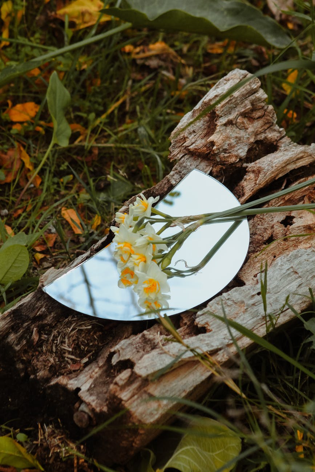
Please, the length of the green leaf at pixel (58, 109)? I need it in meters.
Roughly 0.099 meters.

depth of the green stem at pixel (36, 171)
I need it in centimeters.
87.9 centimeters.

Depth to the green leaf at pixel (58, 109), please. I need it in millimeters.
Depth: 865 millimeters.

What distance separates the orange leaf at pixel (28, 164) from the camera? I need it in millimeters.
Somewhere near 901 millimeters.

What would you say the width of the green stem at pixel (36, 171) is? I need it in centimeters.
My estimate is 0.4 centimeters.

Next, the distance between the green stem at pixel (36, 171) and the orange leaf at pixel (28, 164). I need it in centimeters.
I get 2.8 centimeters.

